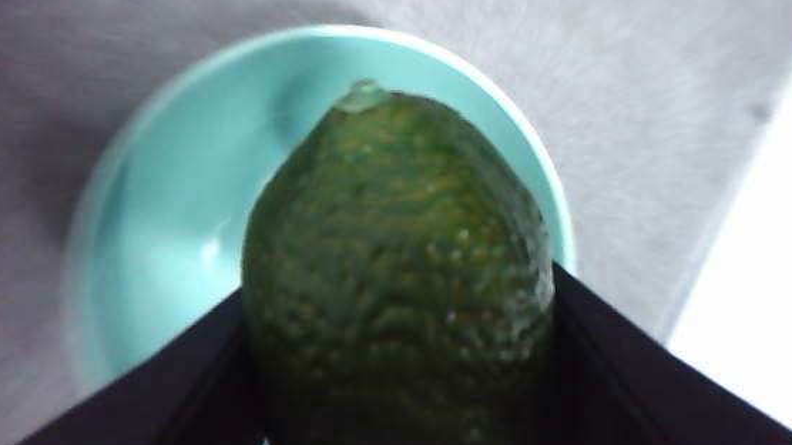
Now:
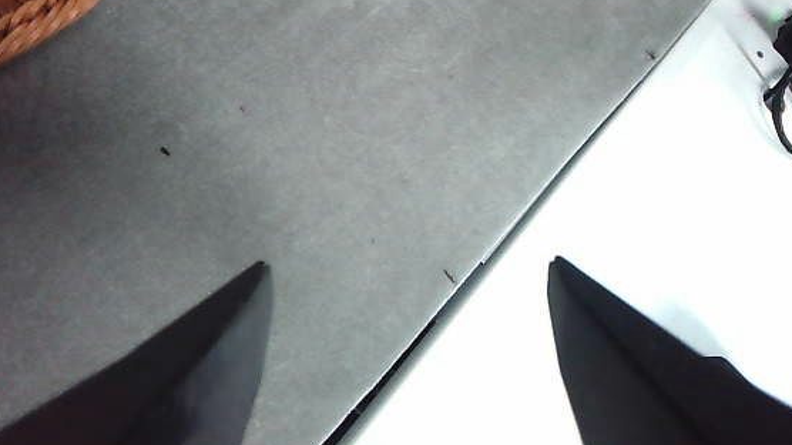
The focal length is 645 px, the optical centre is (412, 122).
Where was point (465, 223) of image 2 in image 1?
out of view
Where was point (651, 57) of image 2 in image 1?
[760, 117]
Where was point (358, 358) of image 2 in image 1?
out of view
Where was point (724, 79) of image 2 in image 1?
out of view
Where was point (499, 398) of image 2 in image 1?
out of view
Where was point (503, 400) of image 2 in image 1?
out of view
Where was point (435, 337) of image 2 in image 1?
out of view
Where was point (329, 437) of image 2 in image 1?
out of view
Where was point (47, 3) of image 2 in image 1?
out of view
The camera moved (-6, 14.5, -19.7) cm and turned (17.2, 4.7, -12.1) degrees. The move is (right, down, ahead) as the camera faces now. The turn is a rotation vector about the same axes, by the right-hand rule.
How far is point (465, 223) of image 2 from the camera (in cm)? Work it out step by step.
In image 1: out of view, so can't triangulate
Depth ≈ 35.9 cm
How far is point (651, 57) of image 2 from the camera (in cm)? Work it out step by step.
In image 1: (760, 117)
Lens distortion: small
Corrected for the turn = (760, 117) rotated by (-17.2, -4.7, 12.1) degrees = (686, 382)
Parallax in y = 382 - 57 = 325 px
Pixels from centre = 382 - 122 = 260 px
Depth = (focal length × move down - pixels from centre × move ahead) / parallax = (645 × 14.5 - 260 × (-19.7)) / 325 = (9352.5 - (-5122)) / 325 = 14474.5 / 325 = 44.5 cm
